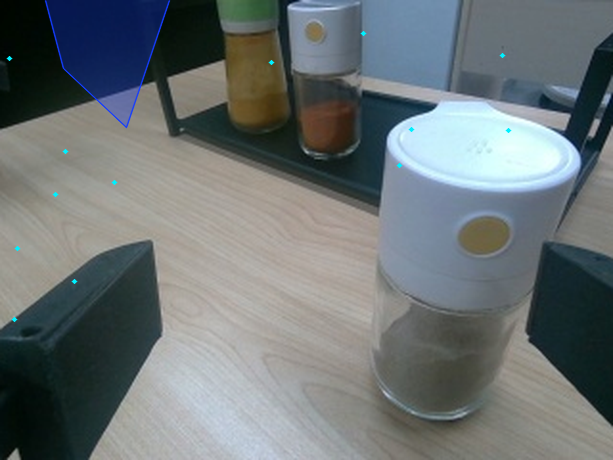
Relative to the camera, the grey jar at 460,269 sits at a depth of 5.1 inches.
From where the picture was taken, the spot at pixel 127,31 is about 39.2 inches away.
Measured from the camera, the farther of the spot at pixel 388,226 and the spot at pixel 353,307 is the spot at pixel 353,307.
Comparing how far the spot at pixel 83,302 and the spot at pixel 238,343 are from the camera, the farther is the spot at pixel 238,343.
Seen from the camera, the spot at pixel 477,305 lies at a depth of 5.5 inches.
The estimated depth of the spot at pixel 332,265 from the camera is 11.5 inches.
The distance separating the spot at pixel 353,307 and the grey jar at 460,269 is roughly 5.2 inches.
